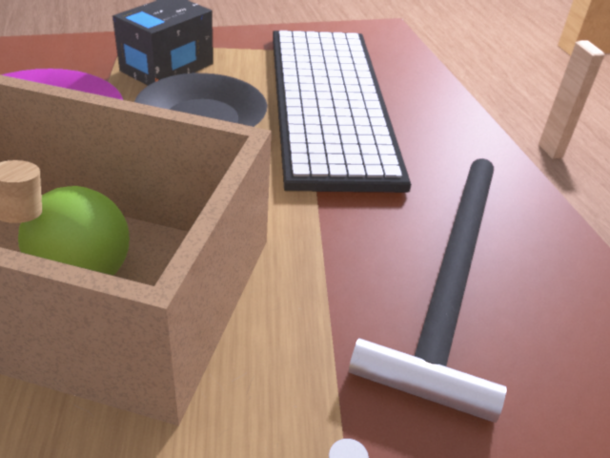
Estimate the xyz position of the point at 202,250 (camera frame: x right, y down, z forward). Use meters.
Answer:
(-0.065, 0.014, 0.401)

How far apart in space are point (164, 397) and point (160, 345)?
0.054 metres

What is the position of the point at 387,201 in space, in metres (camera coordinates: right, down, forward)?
(0.084, -0.028, 0.648)

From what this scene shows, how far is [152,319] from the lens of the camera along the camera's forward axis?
36.9 centimetres

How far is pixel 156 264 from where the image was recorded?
0.550 meters

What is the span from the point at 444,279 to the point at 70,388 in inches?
11.97

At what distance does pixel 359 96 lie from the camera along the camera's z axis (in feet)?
2.524

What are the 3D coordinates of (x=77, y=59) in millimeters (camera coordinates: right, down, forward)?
(-298, -222, 830)

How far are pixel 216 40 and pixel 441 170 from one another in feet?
1.307

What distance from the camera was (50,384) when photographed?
448 mm

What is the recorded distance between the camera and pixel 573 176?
5.929ft

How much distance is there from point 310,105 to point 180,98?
0.155 m

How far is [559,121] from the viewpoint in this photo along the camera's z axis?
181.1 centimetres

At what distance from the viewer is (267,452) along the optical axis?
16.84 inches

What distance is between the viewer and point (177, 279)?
378mm

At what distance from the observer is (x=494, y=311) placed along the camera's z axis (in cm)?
54.3

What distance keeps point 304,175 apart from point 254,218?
14.1 centimetres
